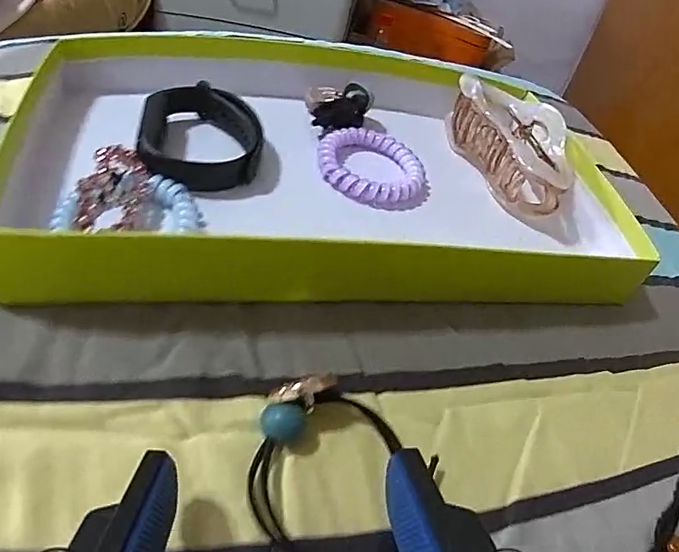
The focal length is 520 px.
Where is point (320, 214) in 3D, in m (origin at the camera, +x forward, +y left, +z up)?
(0.214, 0.007, 0.026)

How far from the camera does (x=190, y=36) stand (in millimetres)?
241

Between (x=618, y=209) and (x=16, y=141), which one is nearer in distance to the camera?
(x=16, y=141)

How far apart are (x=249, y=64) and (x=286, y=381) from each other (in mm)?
180

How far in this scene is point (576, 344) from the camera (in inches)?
8.19

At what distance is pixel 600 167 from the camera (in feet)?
1.127

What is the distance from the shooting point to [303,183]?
0.742 ft

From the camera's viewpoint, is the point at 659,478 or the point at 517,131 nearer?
the point at 659,478

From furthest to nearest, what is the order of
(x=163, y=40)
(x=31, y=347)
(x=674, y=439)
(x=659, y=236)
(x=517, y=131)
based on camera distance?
(x=659, y=236) > (x=517, y=131) > (x=163, y=40) > (x=674, y=439) > (x=31, y=347)

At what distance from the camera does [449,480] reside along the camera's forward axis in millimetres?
151

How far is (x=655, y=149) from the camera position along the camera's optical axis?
823 millimetres

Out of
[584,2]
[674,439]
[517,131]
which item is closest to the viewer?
[674,439]

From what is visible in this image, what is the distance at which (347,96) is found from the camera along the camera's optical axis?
0.263 meters

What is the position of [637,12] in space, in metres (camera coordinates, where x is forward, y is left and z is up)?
(0.949, -0.700, 0.620)

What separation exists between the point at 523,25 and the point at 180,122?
1.349 m

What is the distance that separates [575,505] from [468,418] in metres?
0.051

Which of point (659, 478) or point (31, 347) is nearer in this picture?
point (31, 347)

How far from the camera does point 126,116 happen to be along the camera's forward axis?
234 millimetres

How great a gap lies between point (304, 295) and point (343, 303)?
1.6cm

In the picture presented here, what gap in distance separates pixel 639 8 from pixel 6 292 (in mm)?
1298

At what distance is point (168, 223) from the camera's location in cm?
18.7

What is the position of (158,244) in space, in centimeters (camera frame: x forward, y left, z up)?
(14.4, 5.2, 1.0)

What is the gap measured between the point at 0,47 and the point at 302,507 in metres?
0.333
